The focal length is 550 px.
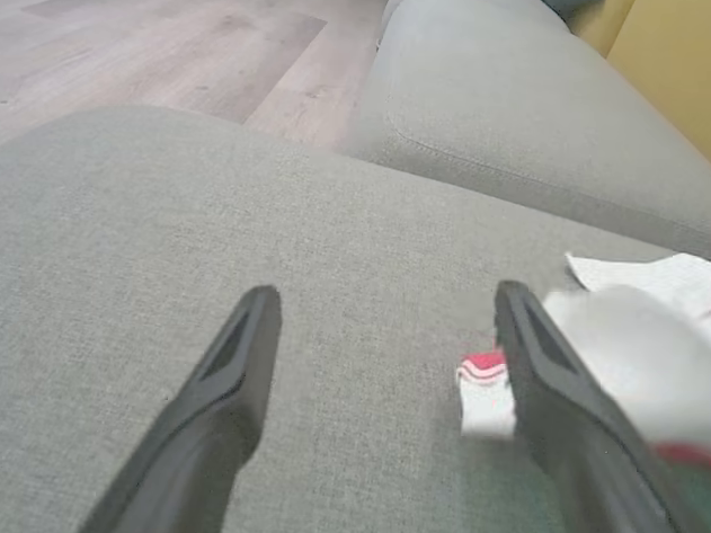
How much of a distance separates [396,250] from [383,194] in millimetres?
83

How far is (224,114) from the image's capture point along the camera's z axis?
1319 millimetres

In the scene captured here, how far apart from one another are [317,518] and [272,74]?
62.05 inches

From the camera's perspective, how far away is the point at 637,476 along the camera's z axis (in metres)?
0.065

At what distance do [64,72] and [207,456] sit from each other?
4.760 feet

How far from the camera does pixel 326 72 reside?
1.759m

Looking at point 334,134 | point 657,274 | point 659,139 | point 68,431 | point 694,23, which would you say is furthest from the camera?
point 334,134

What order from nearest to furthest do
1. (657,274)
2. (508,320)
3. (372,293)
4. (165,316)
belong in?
1. (508,320)
2. (165,316)
3. (372,293)
4. (657,274)

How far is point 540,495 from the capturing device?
22.6cm

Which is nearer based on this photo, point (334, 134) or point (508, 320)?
point (508, 320)

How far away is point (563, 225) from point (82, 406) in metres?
0.371

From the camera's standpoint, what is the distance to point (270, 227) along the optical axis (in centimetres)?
33.7

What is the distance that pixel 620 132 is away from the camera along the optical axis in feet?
2.421

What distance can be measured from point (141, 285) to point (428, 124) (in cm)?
45.7

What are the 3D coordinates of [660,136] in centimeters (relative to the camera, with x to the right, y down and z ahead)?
(47.1, -20.0, 81.7)

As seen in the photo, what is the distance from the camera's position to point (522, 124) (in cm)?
67.8

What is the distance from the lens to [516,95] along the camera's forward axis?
749 mm

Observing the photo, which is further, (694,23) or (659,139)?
(694,23)

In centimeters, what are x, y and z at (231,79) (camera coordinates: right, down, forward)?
(-33.5, -50.9, 150.2)

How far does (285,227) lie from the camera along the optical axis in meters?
0.341

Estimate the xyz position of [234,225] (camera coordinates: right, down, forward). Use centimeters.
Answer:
(-7.1, -2.4, 33.0)

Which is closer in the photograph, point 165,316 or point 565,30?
point 165,316

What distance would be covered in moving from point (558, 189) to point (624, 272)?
0.265 m
